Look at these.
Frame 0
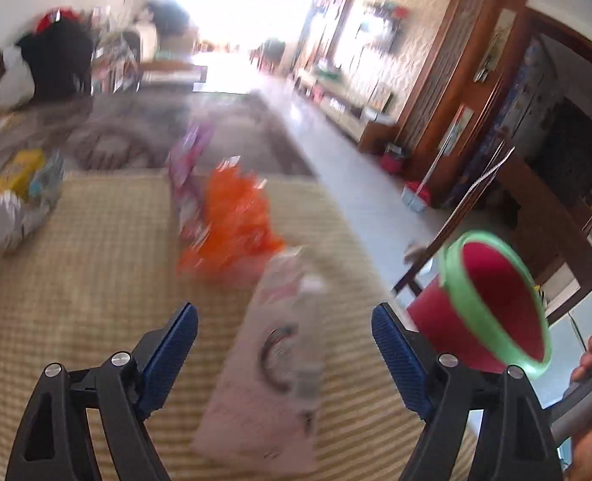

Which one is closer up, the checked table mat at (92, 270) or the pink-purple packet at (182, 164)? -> The checked table mat
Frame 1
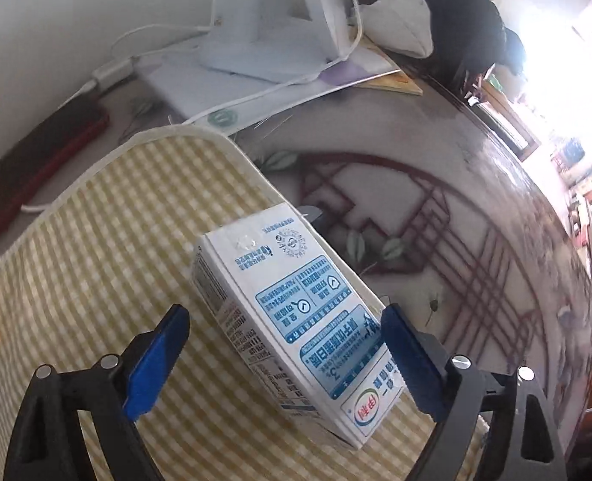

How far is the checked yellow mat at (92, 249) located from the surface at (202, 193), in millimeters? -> About 82 mm
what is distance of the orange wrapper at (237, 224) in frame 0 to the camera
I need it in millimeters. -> About 209 mm
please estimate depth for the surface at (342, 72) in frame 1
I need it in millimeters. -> About 253 mm
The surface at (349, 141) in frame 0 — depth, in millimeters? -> About 2566 mm
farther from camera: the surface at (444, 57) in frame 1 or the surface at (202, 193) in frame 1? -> The surface at (444, 57) in frame 1
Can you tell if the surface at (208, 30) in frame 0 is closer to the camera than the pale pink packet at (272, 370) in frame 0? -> Nope
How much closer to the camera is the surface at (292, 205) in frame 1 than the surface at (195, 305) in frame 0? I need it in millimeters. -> 28 mm
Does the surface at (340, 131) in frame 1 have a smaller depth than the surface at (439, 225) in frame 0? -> Yep
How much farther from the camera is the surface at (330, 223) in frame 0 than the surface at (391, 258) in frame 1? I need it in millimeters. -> 152 mm
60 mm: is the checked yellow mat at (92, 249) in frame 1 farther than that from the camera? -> Yep
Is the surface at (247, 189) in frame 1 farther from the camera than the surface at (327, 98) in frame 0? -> Nope
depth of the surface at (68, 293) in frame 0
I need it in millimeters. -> About 163 mm
